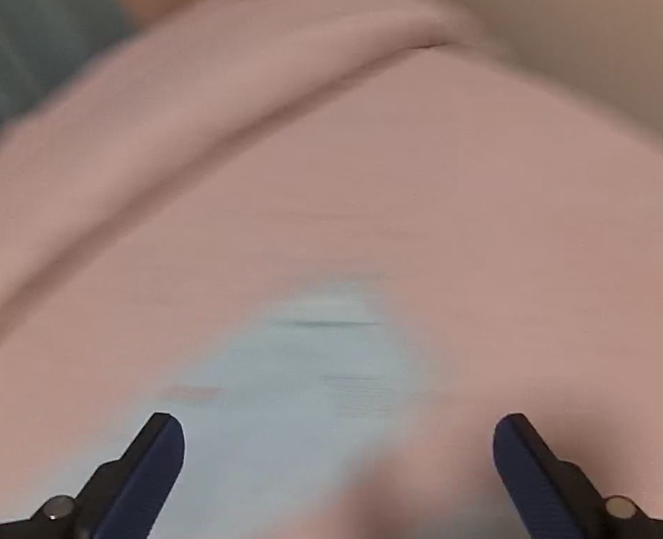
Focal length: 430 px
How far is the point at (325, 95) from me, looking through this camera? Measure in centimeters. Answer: 46.8 centimeters
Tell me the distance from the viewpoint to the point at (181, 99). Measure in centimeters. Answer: 47.5 centimeters
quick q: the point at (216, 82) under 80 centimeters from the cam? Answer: Yes
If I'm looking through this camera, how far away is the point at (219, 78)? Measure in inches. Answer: 18.8 inches
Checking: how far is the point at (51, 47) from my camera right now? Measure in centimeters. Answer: 83.7 centimeters
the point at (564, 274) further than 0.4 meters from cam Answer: No
